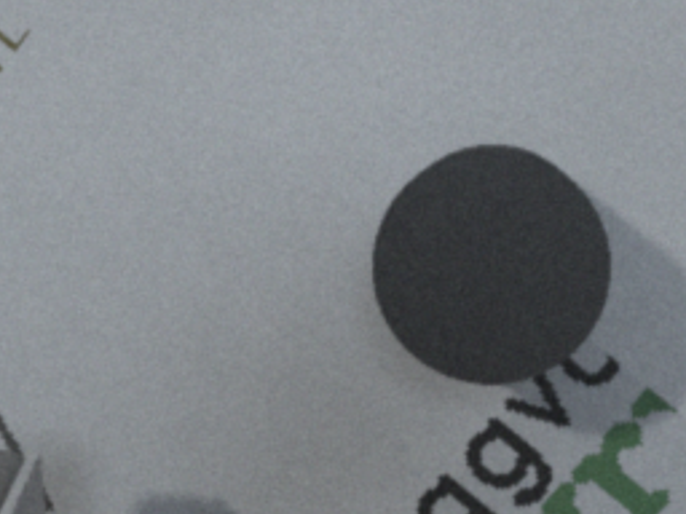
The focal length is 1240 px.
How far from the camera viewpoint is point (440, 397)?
11.6 centimetres

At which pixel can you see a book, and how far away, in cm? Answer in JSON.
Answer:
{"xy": [188, 164], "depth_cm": 11.7}

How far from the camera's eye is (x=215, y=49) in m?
0.115

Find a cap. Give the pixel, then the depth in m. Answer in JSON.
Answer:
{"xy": [491, 266], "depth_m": 0.097}

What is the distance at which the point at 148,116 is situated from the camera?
0.383ft

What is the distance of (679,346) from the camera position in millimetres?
113

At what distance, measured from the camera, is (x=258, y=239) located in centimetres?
11.7

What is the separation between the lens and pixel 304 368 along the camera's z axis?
11.8cm
